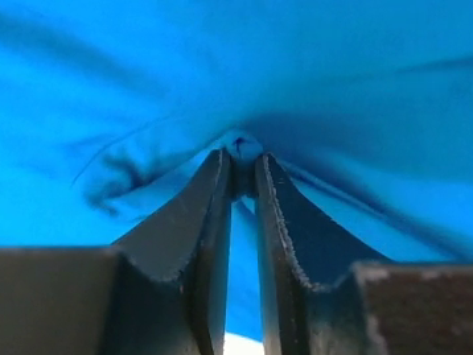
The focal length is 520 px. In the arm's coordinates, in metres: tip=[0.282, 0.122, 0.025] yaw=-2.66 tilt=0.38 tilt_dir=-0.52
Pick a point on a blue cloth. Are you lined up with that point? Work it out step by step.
Blue cloth: pixel (242, 151)
Spot straight below the gripper: (245, 153)
Offset right in the picture ≈ -0.001 m
Offset up in the picture ≈ 0.000 m
Picture right, in the arm's axes = (cos(yaw), sin(yaw)) = (cos(-2.66), sin(-2.66)) = (-0.886, -0.463)
Picture up, in the arm's axes = (-sin(yaw), cos(yaw)) = (0.463, -0.886)
Move = offset right × picture right + offset up × picture up = -0.001 × (-0.886, -0.463) + 0.000 × (0.463, -0.886) = (0.001, 0.000) m
Target = tip + move = (0.282, 0.122) + (0.001, 0.000) = (0.283, 0.122) m
Length of the move = √(0.001² + 0.000²) = 0.001 m
Lined up (within 0.02 m)? 0.001 < 0.02, so yes
